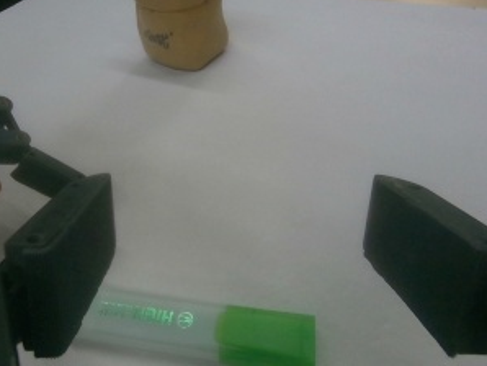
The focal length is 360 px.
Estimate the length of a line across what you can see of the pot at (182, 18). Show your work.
True size ≈ 7.9 cm
Edge pixels: (138, 32), (222, 18)
Size in pixels = √((222 - 138)² + (32 - 18)²) = 85 px
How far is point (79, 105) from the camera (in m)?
0.324
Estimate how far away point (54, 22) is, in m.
0.479
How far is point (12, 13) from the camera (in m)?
0.528
